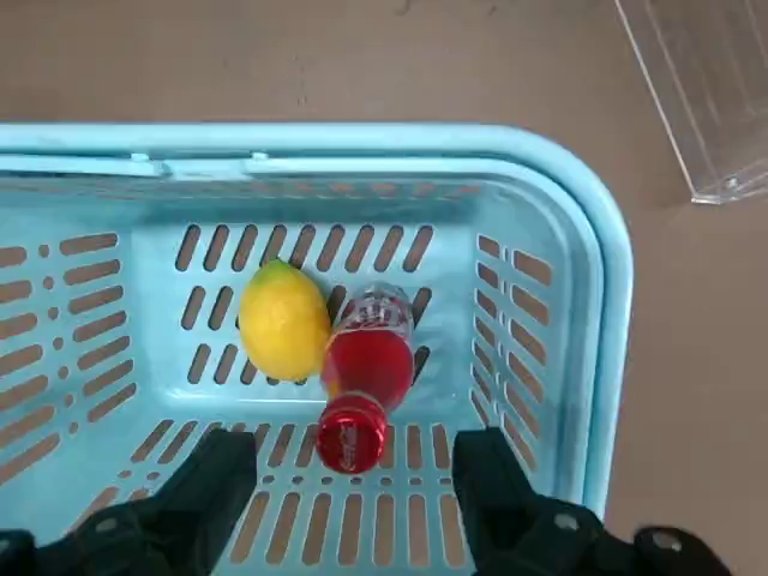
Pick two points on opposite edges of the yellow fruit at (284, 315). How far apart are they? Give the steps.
Physical size ~ 8.0 cm
Opposite edges: (276, 379), (292, 265)
Apparent size = sqrt((292 - 276)**2 + (379 - 265)**2) = 115 px
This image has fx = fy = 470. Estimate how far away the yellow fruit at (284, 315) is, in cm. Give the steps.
Depth = focal length * physical size / apparent size = 470 * 8.0 / 115 = 32.7 cm
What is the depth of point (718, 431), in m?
0.378
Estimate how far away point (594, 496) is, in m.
0.191
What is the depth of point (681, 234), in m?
0.342
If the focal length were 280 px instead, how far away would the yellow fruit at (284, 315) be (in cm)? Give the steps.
Depth = focal length * physical size / apparent size = 280 * 8.0 / 115 = 19.5 cm
